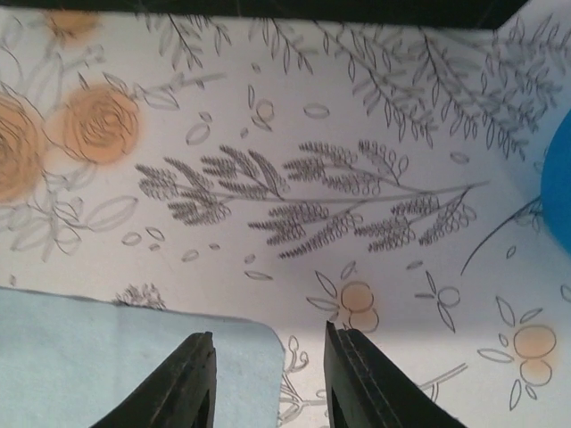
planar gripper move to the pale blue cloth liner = 93 mm to the left and 34 mm down.
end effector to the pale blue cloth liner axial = 28 mm.
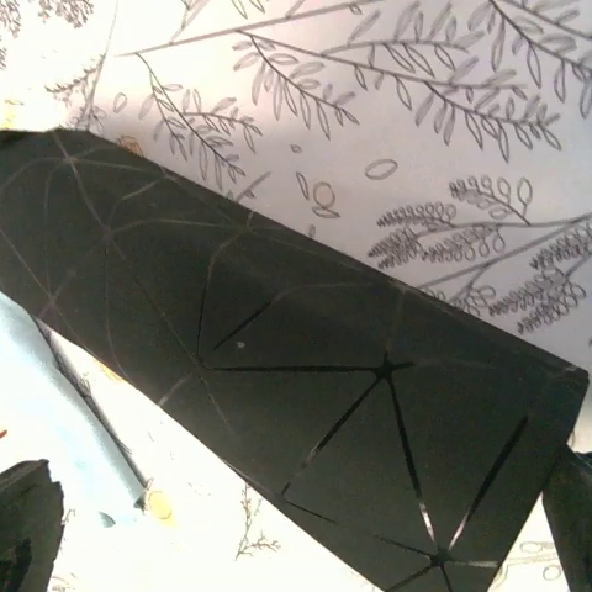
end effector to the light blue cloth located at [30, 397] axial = 99 mm.
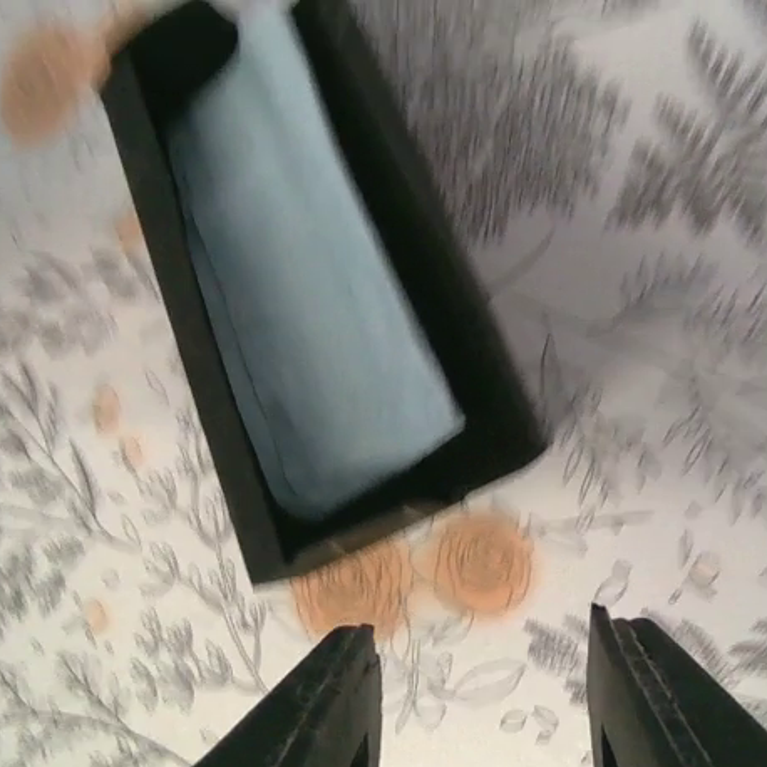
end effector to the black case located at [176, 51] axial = 167 mm.
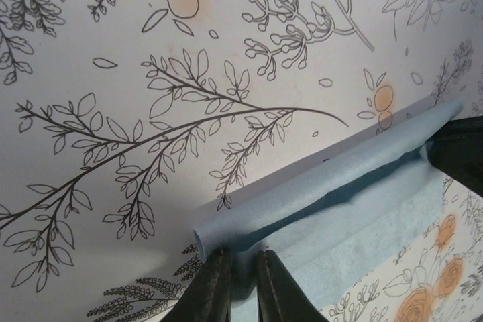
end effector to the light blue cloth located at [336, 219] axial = 27 mm.
